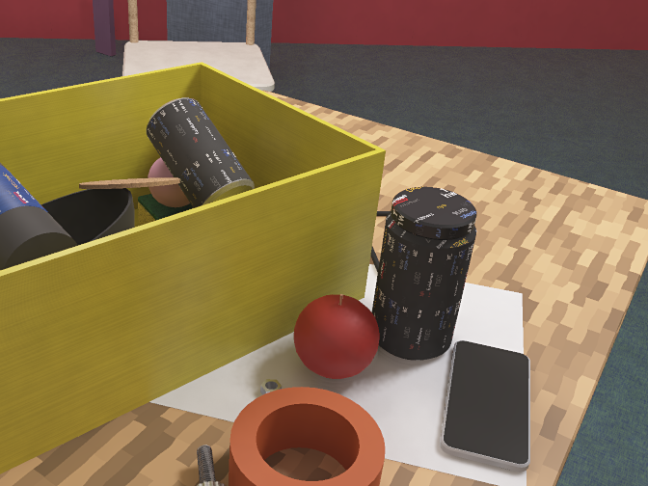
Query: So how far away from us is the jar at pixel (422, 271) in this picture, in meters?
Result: 0.651
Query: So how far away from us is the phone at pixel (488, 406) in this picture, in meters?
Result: 0.652
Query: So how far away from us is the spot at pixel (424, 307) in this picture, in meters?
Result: 0.669
